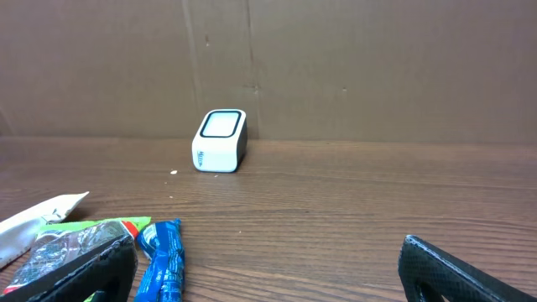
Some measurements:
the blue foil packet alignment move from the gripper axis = left 9.8 centimeters; down 15.1 centimeters
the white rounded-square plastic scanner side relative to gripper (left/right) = left
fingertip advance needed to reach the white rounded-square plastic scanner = 40.6 centimeters
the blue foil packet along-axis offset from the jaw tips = 10.4 centimeters
